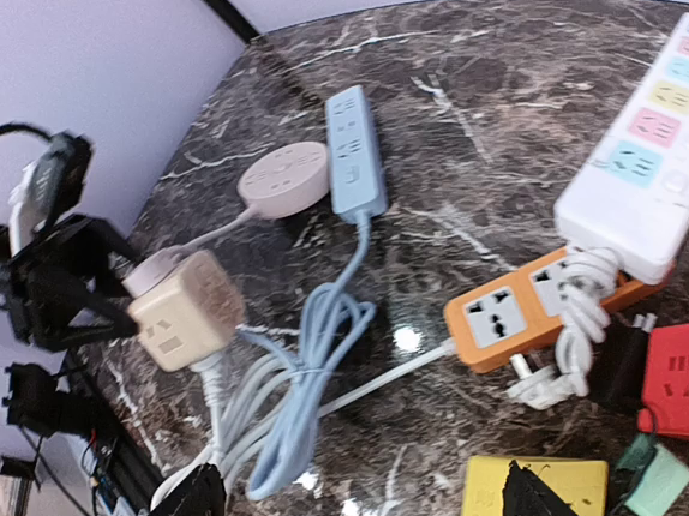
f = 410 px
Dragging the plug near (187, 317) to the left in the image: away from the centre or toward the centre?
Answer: away from the centre
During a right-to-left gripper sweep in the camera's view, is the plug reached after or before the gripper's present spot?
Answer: after
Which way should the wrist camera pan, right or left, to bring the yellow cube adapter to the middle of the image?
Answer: right
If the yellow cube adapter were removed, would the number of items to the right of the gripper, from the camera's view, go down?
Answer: yes
